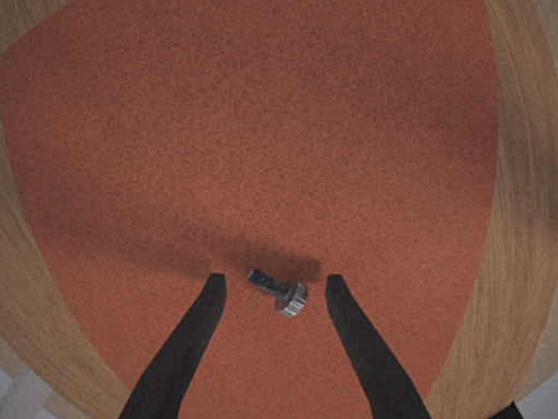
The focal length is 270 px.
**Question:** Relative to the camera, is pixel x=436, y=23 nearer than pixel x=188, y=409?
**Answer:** yes

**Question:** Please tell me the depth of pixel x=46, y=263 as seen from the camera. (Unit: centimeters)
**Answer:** Pixel x=46, y=263 sits about 16.7 cm away.

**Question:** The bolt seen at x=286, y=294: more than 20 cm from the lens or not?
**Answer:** no

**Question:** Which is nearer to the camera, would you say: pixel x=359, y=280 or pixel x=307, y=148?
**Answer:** It looks like pixel x=307, y=148 is nearer.

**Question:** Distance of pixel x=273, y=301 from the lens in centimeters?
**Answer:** Approximately 17.4 cm.

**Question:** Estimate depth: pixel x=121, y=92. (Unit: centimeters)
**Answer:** 12.4 cm from the camera.

